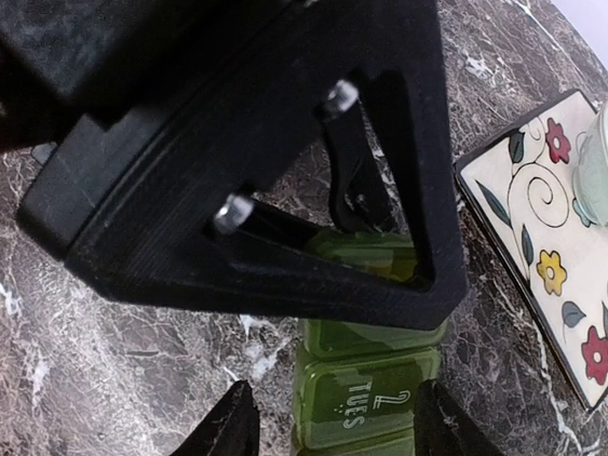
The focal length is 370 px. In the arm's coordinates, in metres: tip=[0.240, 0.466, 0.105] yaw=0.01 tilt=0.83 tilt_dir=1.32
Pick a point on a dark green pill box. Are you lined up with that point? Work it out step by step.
Dark green pill box: pixel (367, 383)
Going straight down, the gripper lands at: (336, 398)
Error right in the picture ≈ 0.006 m
Error up in the picture ≈ 0.005 m
Picture right, in the arm's axes = (cos(yaw), sin(yaw)) = (cos(0.01), sin(0.01)) = (1.000, 0.010)
Picture up, in the arm's axes = (-sin(yaw), cos(yaw)) = (-0.010, 1.000)
Move = error right * picture right + error up * picture up = 0.006 * (1.000, 0.010) + 0.005 * (-0.010, 1.000) = (0.006, 0.005) m
Target = tip + move = (0.240, 0.466) + (0.006, 0.005) = (0.246, 0.471) m
Length of the move = sqrt(0.006^2 + 0.005^2) = 0.008 m
Lined up (within 0.02 m)? 0.008 < 0.02, so yes
